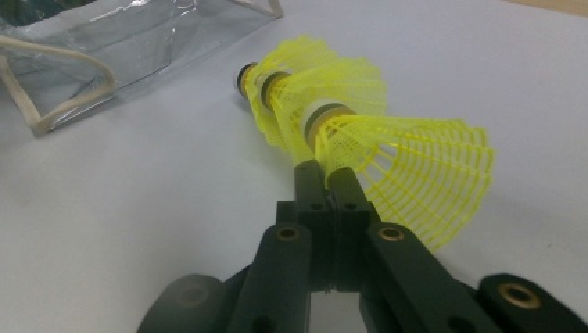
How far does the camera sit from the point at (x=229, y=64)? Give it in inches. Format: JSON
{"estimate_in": 10.5}
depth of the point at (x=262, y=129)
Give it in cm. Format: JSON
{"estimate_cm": 18.4}
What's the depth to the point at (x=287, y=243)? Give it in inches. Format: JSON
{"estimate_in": 2.6}
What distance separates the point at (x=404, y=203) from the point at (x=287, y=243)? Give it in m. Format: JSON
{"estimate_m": 0.093}
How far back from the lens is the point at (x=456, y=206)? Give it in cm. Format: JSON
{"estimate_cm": 13.6}
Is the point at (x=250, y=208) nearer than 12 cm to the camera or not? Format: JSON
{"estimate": false}
